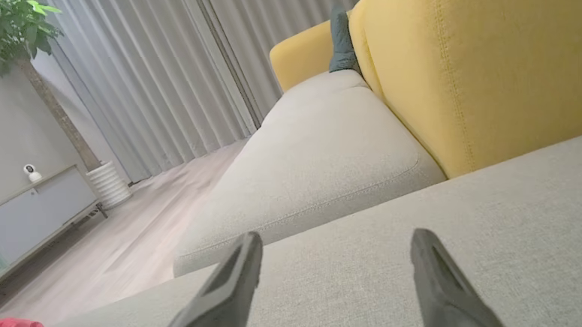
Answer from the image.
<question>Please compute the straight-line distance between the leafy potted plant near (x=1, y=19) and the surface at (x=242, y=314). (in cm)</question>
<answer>About 378 centimeters.</answer>
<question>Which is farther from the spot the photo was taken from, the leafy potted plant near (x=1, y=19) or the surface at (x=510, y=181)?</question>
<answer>My answer is the leafy potted plant near (x=1, y=19).</answer>
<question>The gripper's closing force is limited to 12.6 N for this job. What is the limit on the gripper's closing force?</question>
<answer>12.6 N</answer>
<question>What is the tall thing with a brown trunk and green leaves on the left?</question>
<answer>It is a potted plant that looks like a small tree.</answer>
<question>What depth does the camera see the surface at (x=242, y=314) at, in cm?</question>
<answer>The surface at (x=242, y=314) sits about 9 centimeters away.</answer>
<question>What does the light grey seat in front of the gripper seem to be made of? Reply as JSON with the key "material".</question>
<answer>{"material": "fabric"}</answer>
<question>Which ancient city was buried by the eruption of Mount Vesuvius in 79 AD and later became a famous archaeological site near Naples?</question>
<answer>The city was Pompeii.</answer>
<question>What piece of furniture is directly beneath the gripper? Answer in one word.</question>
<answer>Sofa</answer>
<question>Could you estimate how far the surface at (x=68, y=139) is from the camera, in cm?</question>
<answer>Around 343 centimeters.</answer>
